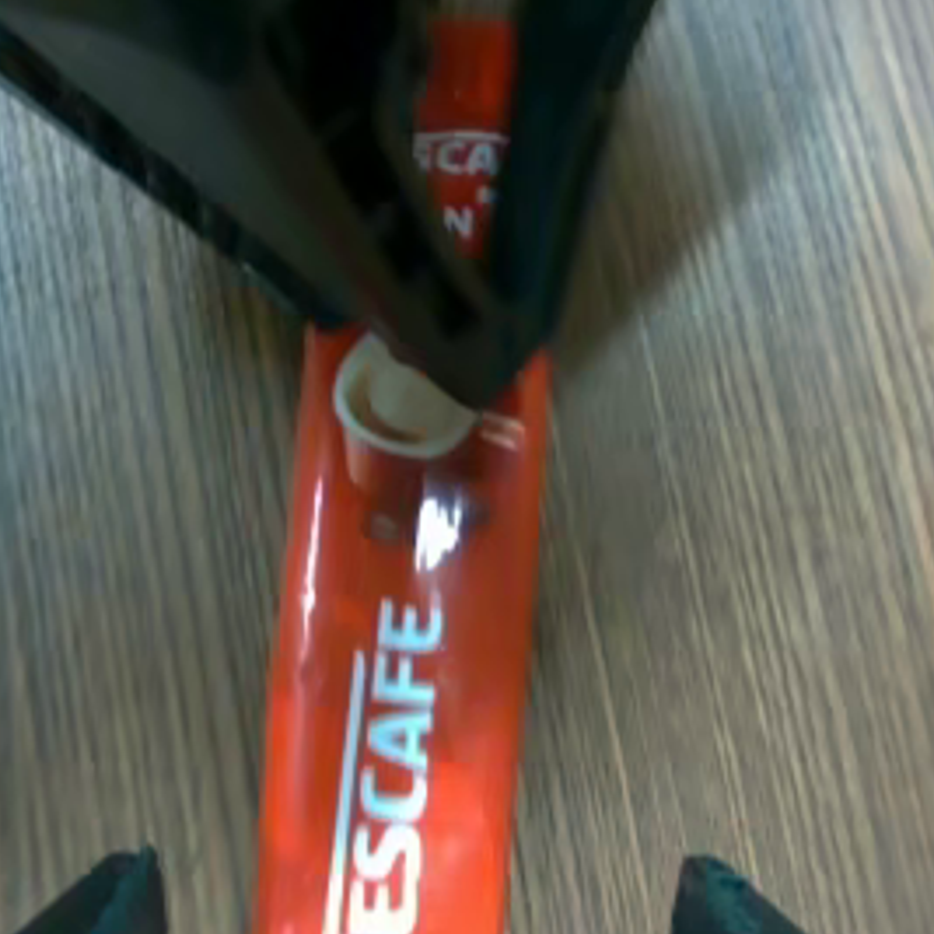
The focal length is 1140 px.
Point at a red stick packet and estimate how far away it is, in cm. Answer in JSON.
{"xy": [407, 603], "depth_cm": 13.3}
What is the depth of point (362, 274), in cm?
9.3
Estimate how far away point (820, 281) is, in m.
0.159
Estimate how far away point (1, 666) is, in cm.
13.6
